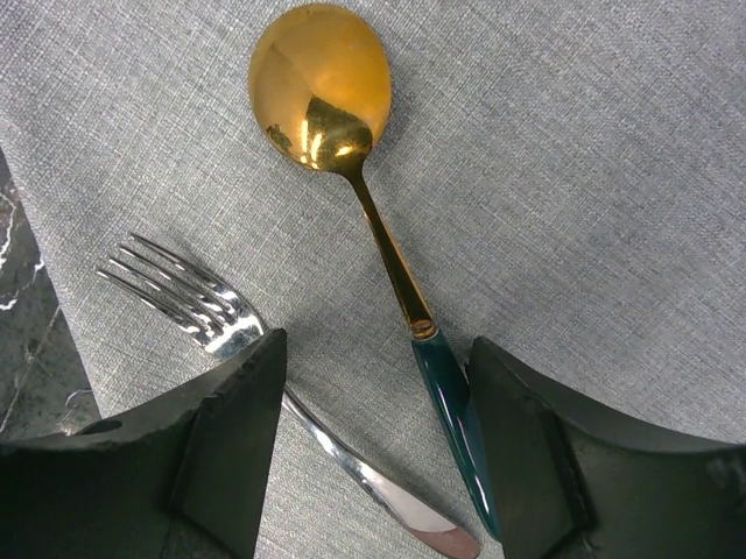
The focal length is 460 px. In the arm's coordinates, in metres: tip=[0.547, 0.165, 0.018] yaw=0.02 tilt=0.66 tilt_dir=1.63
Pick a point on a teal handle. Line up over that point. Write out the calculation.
Teal handle: at (444, 377)
Going straight down, the gripper lands at: (372, 342)
Offset right in the picture ≈ 0.023 m
Offset up in the picture ≈ -0.007 m
Picture right, in the arm's axes = (cos(yaw), sin(yaw)) = (cos(0.02), sin(0.02)) = (1.000, 0.020)
Picture up, in the arm's axes = (-sin(yaw), cos(yaw)) = (-0.020, 1.000)
Move = offset right × picture right + offset up × picture up = 0.023 × (1.000, 0.020) + (-0.007) × (-0.020, 1.000) = (0.023, -0.007) m
Target = tip + move = (0.547, 0.165) + (0.023, -0.007) = (0.570, 0.158) m
Distance to move = √(0.023² + (-0.007)²) = 0.024 m
Lined up already (within 0.02 m)? 0.024 ≥ 0.02, so no
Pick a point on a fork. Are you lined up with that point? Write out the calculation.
Fork: at (205, 308)
Going straight down, the gripper lands at: (372, 342)
Offset right in the picture ≈ -0.054 m
Offset up in the picture ≈ 0.012 m
Picture right, in the arm's axes = (cos(yaw), sin(yaw)) = (cos(0.02), sin(0.02)) = (1.000, 0.020)
Picture up, in the arm's axes = (-sin(yaw), cos(yaw)) = (-0.020, 1.000)
Move = offset right × picture right + offset up × picture up = -0.054 × (1.000, 0.020) + 0.012 × (-0.020, 1.000) = (-0.054, 0.011) m
Target = tip + move = (0.547, 0.165) + (-0.054, 0.011) = (0.493, 0.176) m
Distance to move = √((-0.054)² + 0.011²) = 0.055 m
Lined up (within 0.02 m)? 0.055 ≥ 0.02, so no
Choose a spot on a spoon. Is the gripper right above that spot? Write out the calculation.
Spoon: at (319, 78)
Going straight down, the gripper lands at: (372, 342)
Offset right in the picture ≈ -0.011 m
Offset up in the picture ≈ 0.078 m
Picture right, in the arm's axes = (cos(yaw), sin(yaw)) = (cos(0.02), sin(0.02)) = (1.000, 0.020)
Picture up, in the arm's axes = (-sin(yaw), cos(yaw)) = (-0.020, 1.000)
Move = offset right × picture right + offset up × picture up = -0.011 × (1.000, 0.020) + 0.078 × (-0.020, 1.000) = (-0.013, 0.078) m
Target = tip + move = (0.547, 0.165) + (-0.013, 0.078) = (0.534, 0.243) m
Distance to move = √((-0.013)² + 0.078²) = 0.079 m
Lined up (within 0.02 m)? 0.079 ≥ 0.02, so no
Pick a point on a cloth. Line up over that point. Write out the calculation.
Cloth: at (555, 171)
Going straight down, the gripper lands at: (372, 342)
Offset right in the picture ≈ 0.056 m
Offset up in the picture ≈ 0.054 m
Picture right, in the arm's axes = (cos(yaw), sin(yaw)) = (cos(0.02), sin(0.02)) = (1.000, 0.020)
Picture up, in the arm's axes = (-sin(yaw), cos(yaw)) = (-0.020, 1.000)
Move = offset right × picture right + offset up × picture up = 0.056 × (1.000, 0.020) + 0.054 × (-0.020, 1.000) = (0.055, 0.055) m
Target = tip + move = (0.547, 0.165) + (0.055, 0.055) = (0.602, 0.220) m
Distance to move = √(0.055² + 0.055²) = 0.078 m
Lined up already (within 0.02 m)? 0.078 ≥ 0.02, so no
